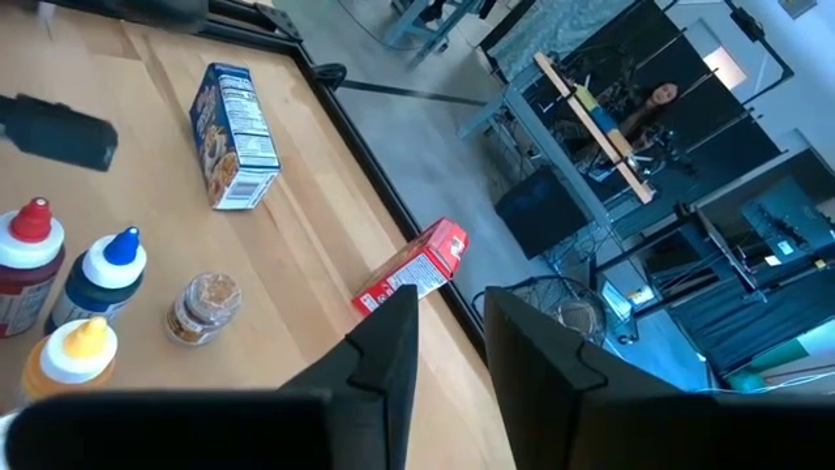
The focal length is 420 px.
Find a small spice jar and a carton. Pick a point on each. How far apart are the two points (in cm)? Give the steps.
Small spice jar: pixel (206, 304), depth ≈ 29.3 cm
Carton: pixel (422, 265), depth ≈ 40.4 cm
Offset in the image plane ≈ 15.3 cm
Depth offset = 40.4 - 29.3 = 11.1 cm
Straight-line distance = sqrt(offset in the image plane^2 + depth offset^2) = sqrt(15.3^2 + 11.1^2) = 18.9 cm
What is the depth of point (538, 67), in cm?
307.6
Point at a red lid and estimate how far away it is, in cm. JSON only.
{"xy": [30, 226], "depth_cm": 20.1}
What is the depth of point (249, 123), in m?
0.39
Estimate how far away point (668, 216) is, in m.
3.25
